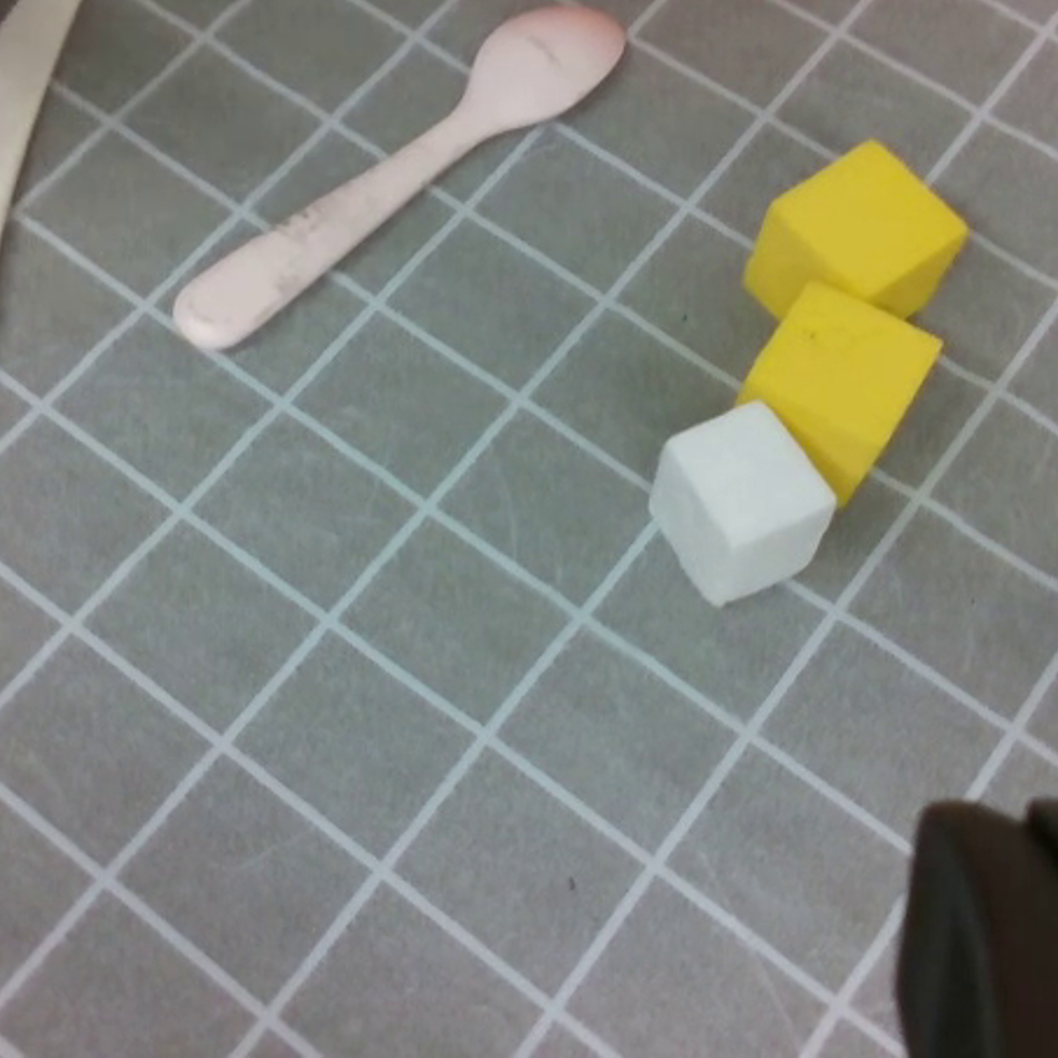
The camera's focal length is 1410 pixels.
Would a ruler show the white cube seen at 743,507 as wider than 3 inches?
(1) No
(2) Yes
Answer: 1
How far is the white cube seen at 743,507 from where the picture was taken?
(1) 9 inches
(2) 13 inches
Answer: 2
